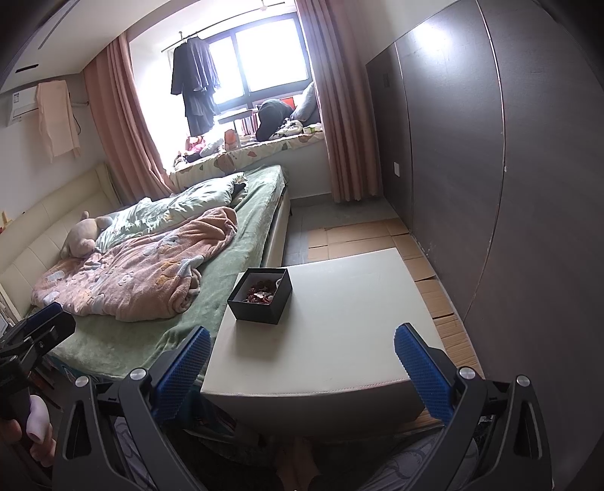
Question: How far is pixel (131, 199) from me, looking through this camera, in centimeters?
Answer: 202.0

Question: Find the distance between pixel (370, 250) and the camera. (Unit: centimeters)
Answer: 138.0

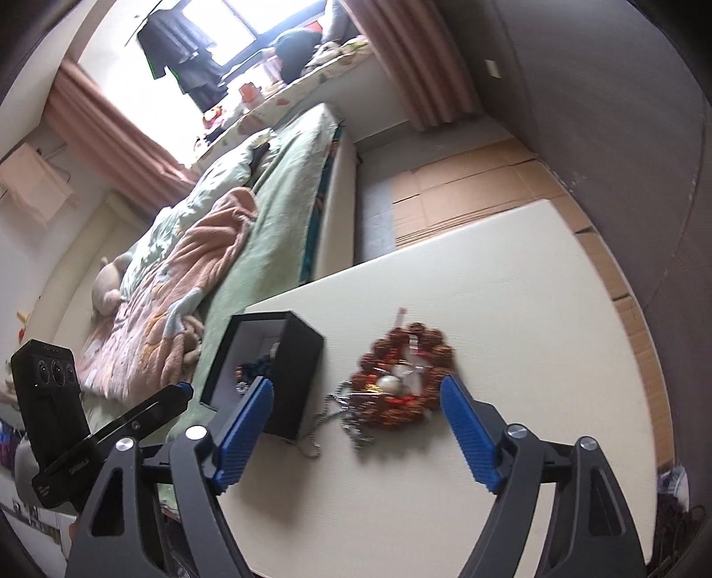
Question: How far is pixel (299, 284) from me, looking through this camera, in centimeters?
Answer: 60.2

Question: Find the distance between pixel (417, 435) and the camera. (Unit: centimeters)
Answer: 19.4

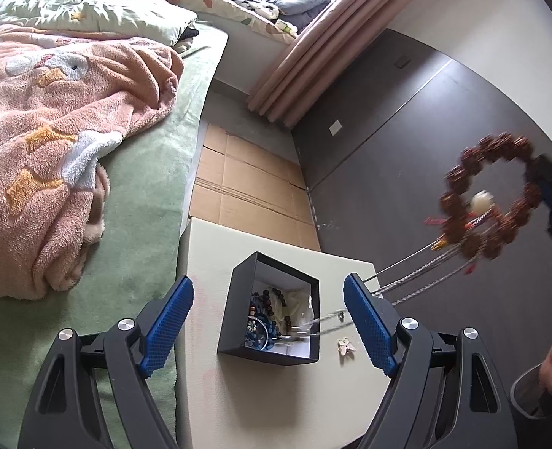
Question: How far is pixel (105, 251) from me, looking through this camera, in centimeters?
Answer: 21.4

Question: Find the distance between pixel (279, 18) and the camera. (Unit: centimeters)
Answer: 119.7

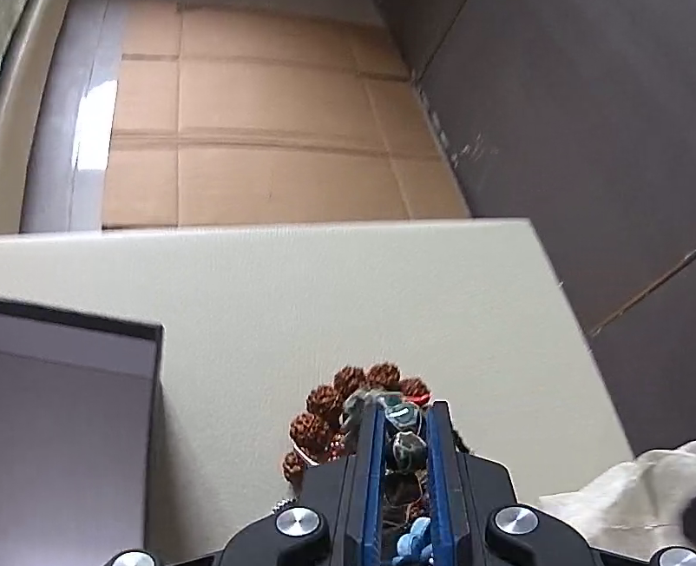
Question: How far is pixel (283, 526) from me, looking through this camera, in centimeters?
Answer: 7.9

Question: Find the distance between pixel (256, 56) and the camera. (Unit: centimeters)
Answer: 113.2

